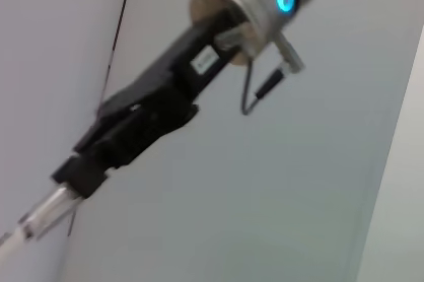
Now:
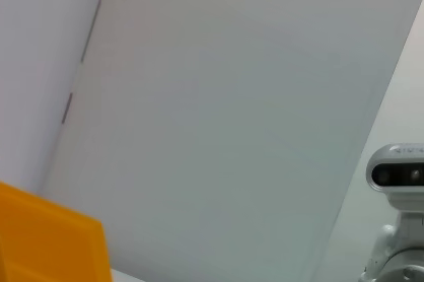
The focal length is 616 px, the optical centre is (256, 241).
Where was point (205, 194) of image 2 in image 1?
out of view
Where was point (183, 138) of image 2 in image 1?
[187, 237]
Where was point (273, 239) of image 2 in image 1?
out of view
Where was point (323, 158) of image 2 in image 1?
[329, 243]
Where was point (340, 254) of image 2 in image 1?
out of view
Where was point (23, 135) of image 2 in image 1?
[29, 252]
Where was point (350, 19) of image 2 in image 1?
[339, 107]
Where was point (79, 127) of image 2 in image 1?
[85, 237]
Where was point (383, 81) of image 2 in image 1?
[380, 162]
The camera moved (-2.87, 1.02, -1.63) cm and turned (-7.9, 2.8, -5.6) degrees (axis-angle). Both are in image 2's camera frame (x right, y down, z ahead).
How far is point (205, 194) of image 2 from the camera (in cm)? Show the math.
Same point in image 1: out of view, so can't triangulate
Estimated depth ≈ 86.9 cm
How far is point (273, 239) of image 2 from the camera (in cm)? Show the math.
Same point in image 1: out of view, so can't triangulate
Estimated depth ≈ 86.2 cm
